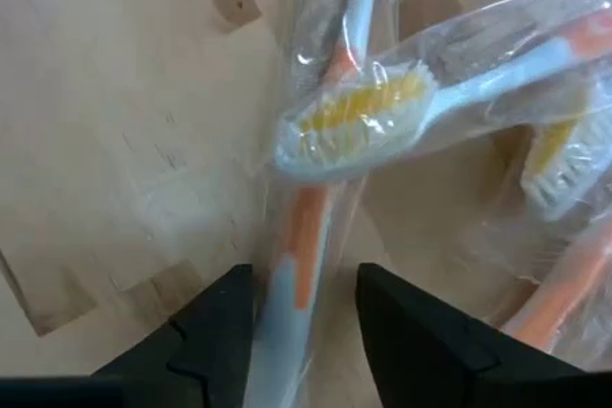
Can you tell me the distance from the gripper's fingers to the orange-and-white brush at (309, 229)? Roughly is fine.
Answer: 2 cm
